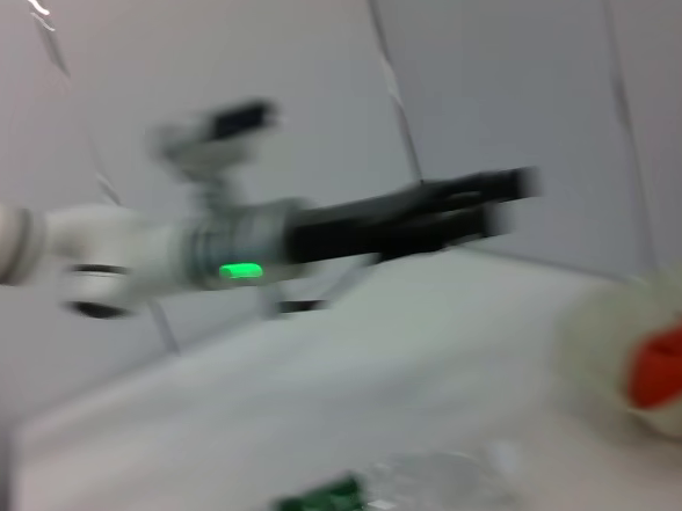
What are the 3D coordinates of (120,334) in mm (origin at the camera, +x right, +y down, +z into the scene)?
(-278, 99, 886)

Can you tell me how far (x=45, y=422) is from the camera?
0.831 meters

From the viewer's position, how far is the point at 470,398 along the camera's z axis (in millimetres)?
588

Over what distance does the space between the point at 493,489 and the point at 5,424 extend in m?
0.645

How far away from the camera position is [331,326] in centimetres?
84.3

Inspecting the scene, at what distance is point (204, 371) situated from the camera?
83.2cm

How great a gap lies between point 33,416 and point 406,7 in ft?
2.211

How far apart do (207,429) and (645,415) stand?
1.343 ft

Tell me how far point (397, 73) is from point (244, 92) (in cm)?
20.7

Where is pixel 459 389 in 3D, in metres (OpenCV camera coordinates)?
(0.103, 0.116, 0.606)

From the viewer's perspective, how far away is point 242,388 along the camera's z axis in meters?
0.748

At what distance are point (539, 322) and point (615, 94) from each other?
219 millimetres

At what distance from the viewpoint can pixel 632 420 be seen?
0.490 meters

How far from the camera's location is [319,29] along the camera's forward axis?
3.069ft

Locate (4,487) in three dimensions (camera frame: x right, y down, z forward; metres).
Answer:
(-0.408, 0.281, 0.854)

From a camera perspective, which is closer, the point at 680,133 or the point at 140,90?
the point at 680,133

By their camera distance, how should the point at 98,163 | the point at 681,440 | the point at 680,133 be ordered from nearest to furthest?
1. the point at 681,440
2. the point at 680,133
3. the point at 98,163

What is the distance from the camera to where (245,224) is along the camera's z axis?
0.485 meters

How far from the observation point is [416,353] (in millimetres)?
698

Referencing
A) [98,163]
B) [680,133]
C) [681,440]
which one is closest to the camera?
[681,440]

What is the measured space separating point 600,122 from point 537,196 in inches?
5.61

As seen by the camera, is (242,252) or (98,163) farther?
(98,163)

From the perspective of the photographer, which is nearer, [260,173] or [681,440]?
[681,440]
